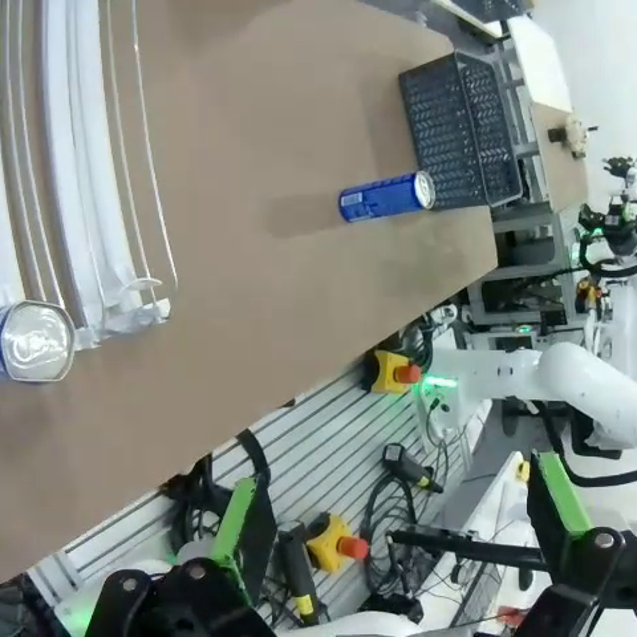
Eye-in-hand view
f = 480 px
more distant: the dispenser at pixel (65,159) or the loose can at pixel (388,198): the loose can
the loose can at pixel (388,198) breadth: 5.1 cm
